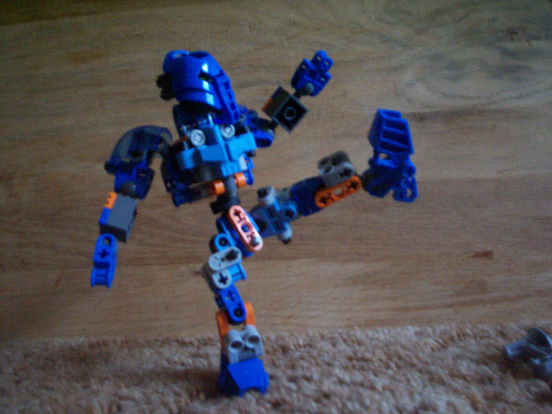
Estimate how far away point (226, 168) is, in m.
0.224
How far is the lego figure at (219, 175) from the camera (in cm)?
27.3
